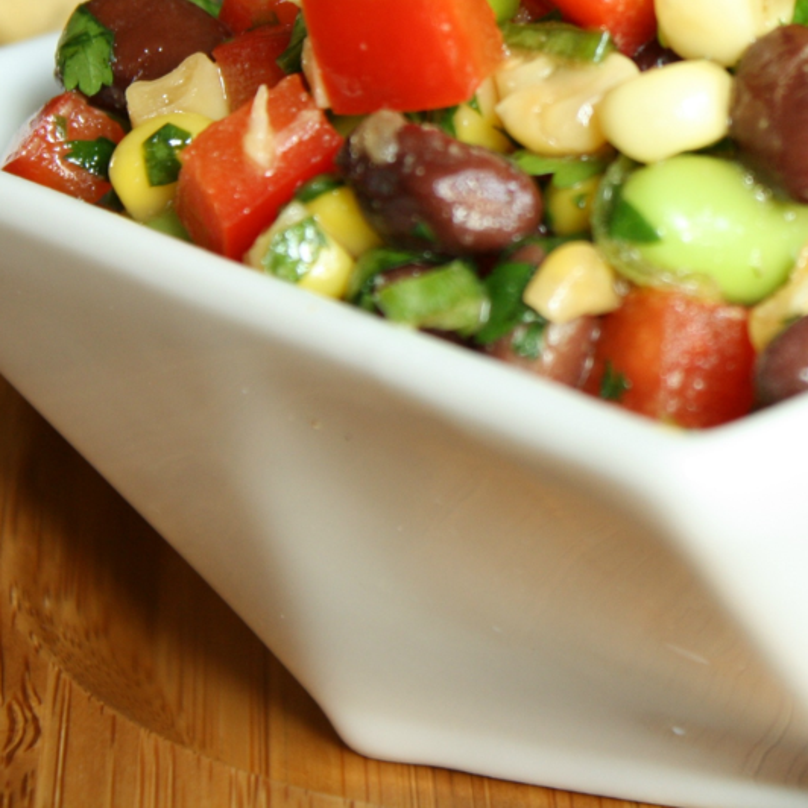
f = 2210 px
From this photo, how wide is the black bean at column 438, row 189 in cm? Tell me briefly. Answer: 0.8cm
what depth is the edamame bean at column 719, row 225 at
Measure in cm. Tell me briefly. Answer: Roughly 14.1cm.
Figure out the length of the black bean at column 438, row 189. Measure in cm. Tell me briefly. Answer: My estimate is 1.4cm.
